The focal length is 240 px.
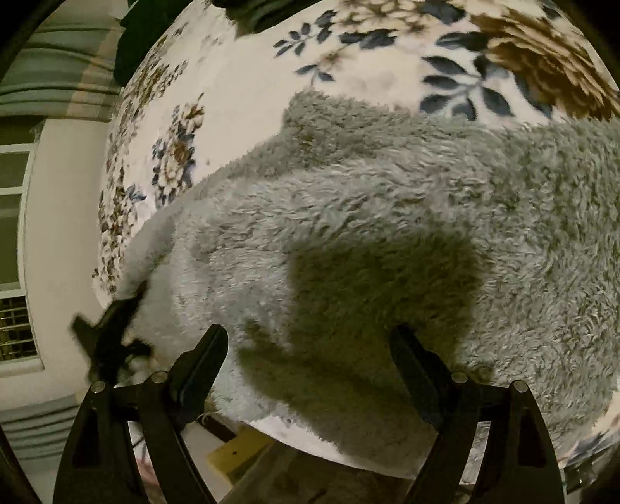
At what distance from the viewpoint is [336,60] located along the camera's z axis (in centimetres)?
15.2
